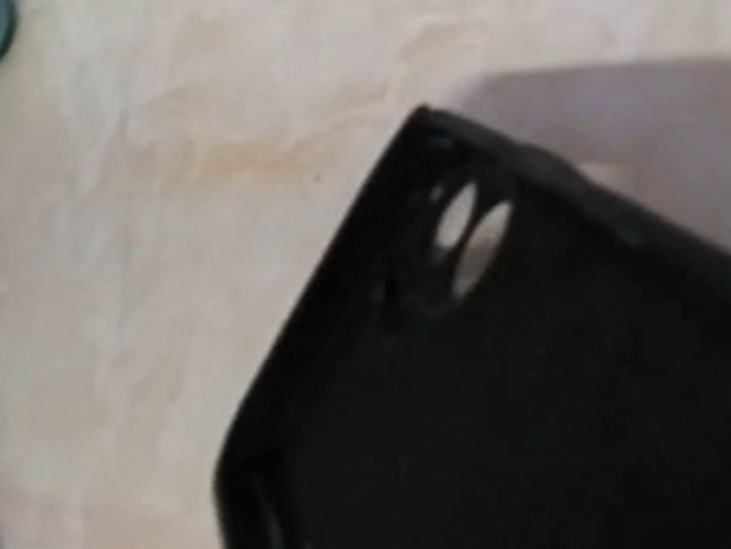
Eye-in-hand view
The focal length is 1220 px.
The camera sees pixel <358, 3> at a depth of 0.234 metres.
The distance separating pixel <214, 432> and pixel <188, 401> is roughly 0.010 metres.
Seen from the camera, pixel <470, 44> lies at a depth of 0.212 metres.
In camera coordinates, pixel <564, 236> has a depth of 0.167 metres.
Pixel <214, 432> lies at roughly 0.229 metres from the camera.
